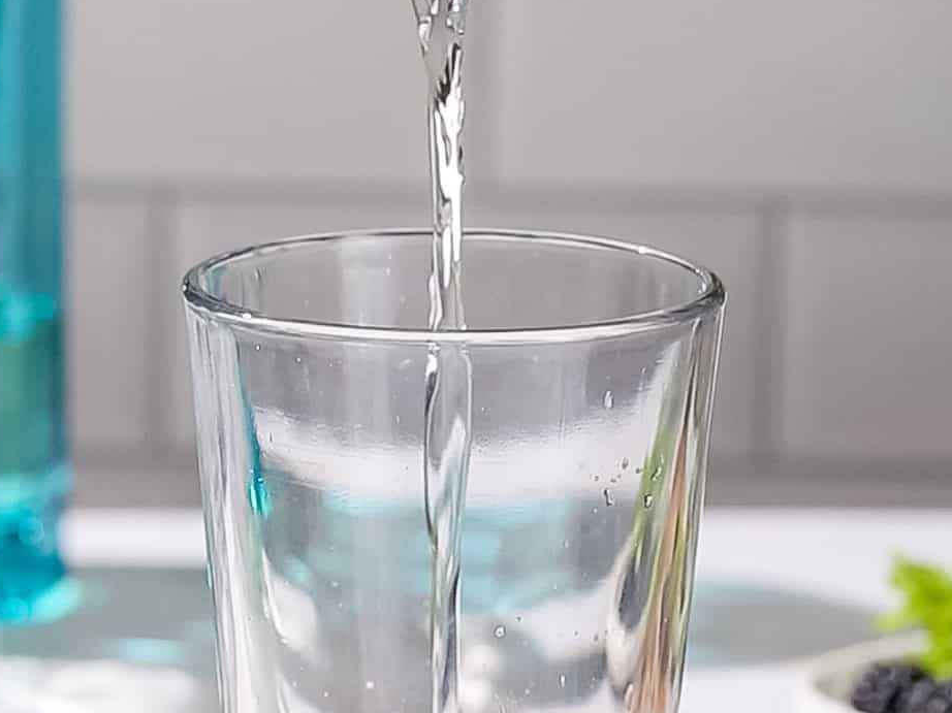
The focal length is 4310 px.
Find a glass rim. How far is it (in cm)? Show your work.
Location: (453, 338)
Edge pixels: (181, 290), (722, 295)
Apparent size = √((722 − 181)² + (295 − 290)²) = 541 px
Actual size ≈ 8.7 cm
Distance from the camera = focal length × actual size / apparent size = 4310 × 8.7 / 541 = 69.3 cm
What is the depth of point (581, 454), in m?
0.695
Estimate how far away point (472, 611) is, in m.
0.693
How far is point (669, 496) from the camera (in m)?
0.705
